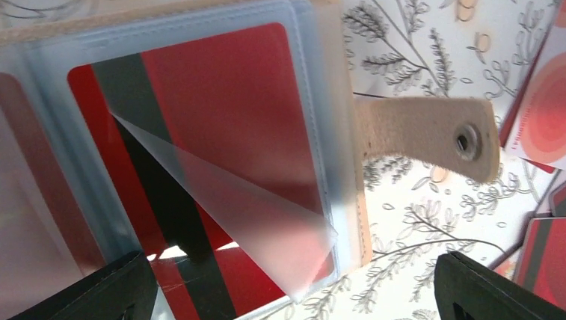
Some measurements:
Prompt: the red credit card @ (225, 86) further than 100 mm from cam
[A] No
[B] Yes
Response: [A] No

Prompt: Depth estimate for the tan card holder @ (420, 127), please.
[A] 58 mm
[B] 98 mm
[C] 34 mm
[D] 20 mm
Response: [B] 98 mm

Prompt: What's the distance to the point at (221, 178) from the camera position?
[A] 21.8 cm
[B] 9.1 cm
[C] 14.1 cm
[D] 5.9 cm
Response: [B] 9.1 cm

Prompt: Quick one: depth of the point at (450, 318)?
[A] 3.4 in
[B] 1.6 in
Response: [A] 3.4 in

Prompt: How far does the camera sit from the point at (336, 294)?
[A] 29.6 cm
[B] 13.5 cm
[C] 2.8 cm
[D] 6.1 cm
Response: [B] 13.5 cm

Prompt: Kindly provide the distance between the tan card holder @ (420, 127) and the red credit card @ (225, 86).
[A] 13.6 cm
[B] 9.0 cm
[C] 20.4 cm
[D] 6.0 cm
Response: [D] 6.0 cm

